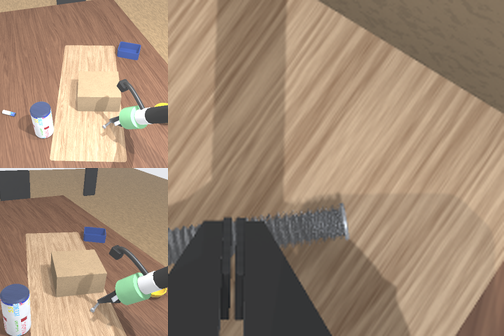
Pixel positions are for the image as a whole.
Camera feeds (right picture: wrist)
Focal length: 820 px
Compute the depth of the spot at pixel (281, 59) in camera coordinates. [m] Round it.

Around 0.18 meters.

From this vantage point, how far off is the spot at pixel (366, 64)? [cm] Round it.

Somewhere near 18 centimeters.

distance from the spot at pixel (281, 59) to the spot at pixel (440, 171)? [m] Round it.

My estimate is 0.04 meters.

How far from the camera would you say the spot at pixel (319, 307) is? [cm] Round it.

Its depth is about 18 centimeters.

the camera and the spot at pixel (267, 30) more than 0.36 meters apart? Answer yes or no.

no

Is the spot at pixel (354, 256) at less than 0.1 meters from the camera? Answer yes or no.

no

